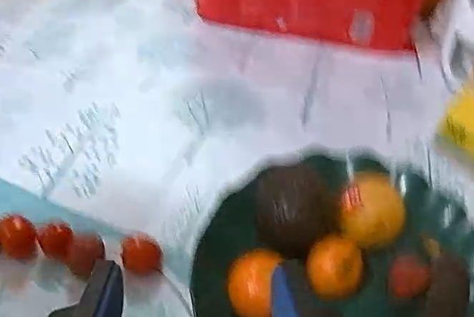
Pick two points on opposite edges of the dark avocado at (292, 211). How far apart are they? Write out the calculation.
True size ≈ 5.5 cm
Edge pixels: (255, 211), (335, 211)
Size in the image = 335 − 255 = 80 px
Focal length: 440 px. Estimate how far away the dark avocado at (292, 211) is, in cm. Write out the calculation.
Depth = focal length × true size ÷ size in the image = 440 × 5.5 ÷ 80 = 30.2 cm
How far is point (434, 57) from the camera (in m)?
0.51
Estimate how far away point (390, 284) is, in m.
0.27
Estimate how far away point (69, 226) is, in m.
0.33
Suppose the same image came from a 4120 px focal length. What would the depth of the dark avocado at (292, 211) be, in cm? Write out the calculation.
Depth = focal length × true size ÷ size in the image = 4120 × 5.5 ÷ 80 = 283.2 cm
